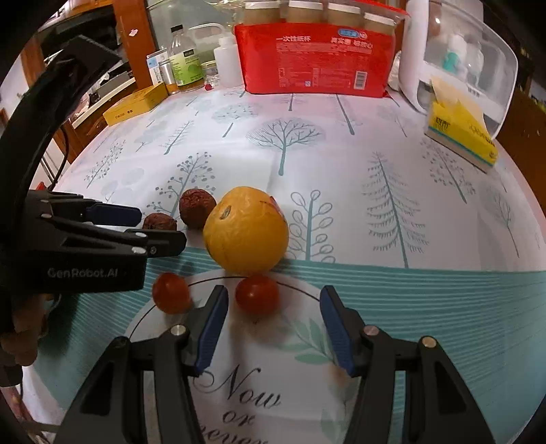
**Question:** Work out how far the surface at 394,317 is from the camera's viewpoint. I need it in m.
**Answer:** Looks like 0.120 metres.

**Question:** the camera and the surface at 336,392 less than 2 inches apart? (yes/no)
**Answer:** no

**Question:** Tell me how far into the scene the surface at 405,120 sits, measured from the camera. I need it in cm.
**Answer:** 26.4 centimetres, roughly.

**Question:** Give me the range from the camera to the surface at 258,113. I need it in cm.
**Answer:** Roughly 27.9 centimetres from the viewpoint.

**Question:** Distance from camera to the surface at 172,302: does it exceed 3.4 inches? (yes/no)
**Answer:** yes

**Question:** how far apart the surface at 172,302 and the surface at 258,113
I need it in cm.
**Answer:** They're about 28.3 centimetres apart.

